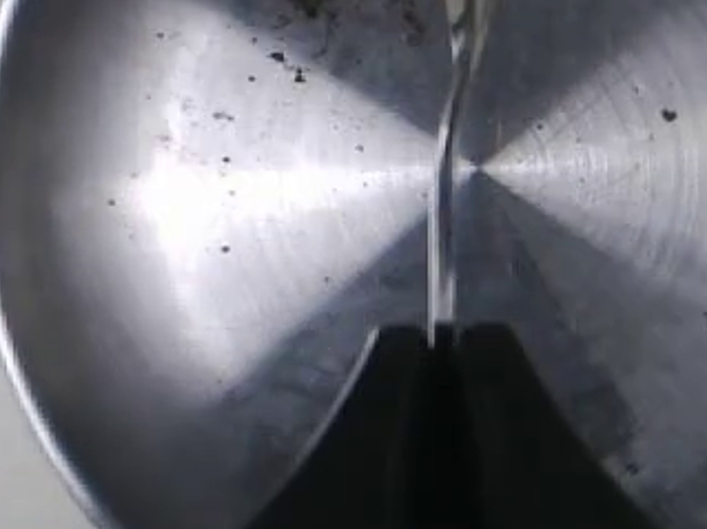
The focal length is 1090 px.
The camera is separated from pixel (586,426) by 22.0 cm.
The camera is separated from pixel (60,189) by 23.1 cm.
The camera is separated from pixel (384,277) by 22.6 cm.
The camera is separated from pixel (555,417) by 9.7 cm.
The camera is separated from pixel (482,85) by 21.4 cm.
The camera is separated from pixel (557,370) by 21.9 cm.
